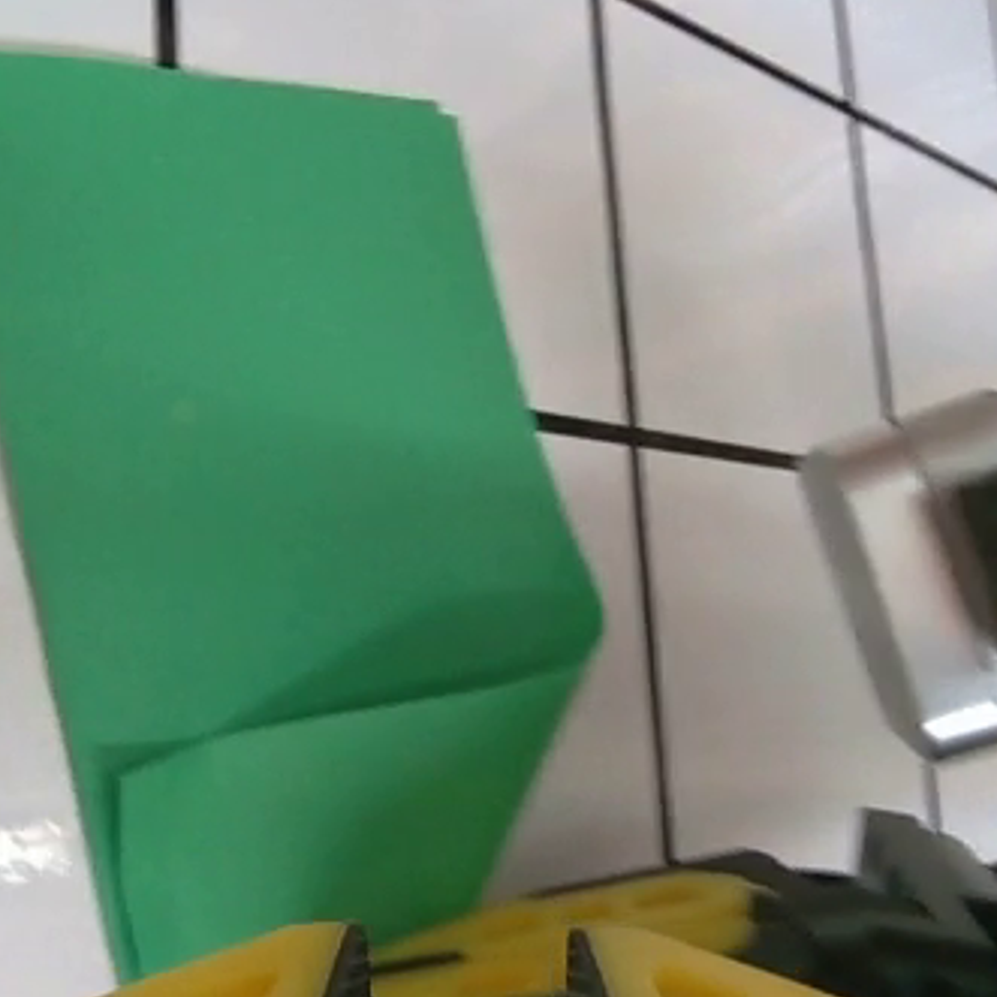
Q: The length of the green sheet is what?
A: 5.3 in.
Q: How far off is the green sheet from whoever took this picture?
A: 7.2 in.
